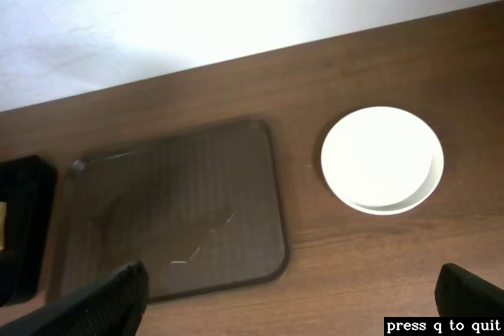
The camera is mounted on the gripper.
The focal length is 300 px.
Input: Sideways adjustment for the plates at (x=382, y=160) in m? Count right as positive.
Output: +0.150
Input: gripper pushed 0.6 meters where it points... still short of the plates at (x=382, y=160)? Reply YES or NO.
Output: NO
